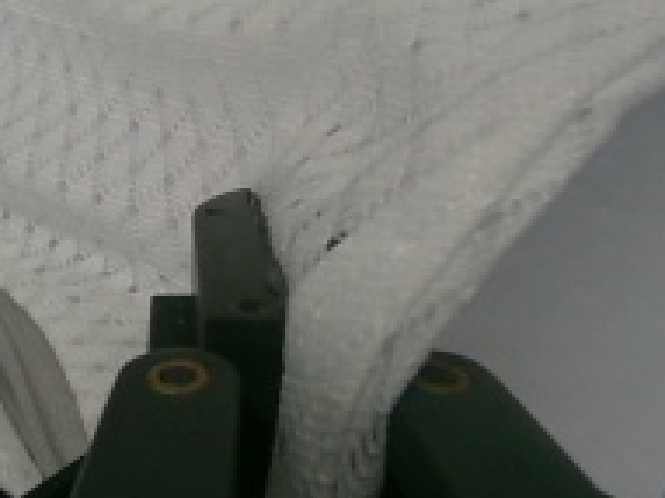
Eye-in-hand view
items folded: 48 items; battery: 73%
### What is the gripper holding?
The gripper is holding a bunched part of a white, textured fabric with small holes.

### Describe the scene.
A close-up shows a dark gripper with a piece of white, textured fabric gathered between its jaws. The fabric spreads across most of the view, with a plain grey surface on the right. A smooth, greyish strip is partly visible at the lower left.

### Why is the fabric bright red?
It isn't red; it's white or off-white.

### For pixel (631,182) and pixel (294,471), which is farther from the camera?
Pixel (631,182)

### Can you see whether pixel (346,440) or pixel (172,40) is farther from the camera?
Pixel (172,40)

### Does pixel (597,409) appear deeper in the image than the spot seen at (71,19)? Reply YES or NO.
NO

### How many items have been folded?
48 items have been folded.

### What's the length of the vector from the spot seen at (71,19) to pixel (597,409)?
About 12.8 cm

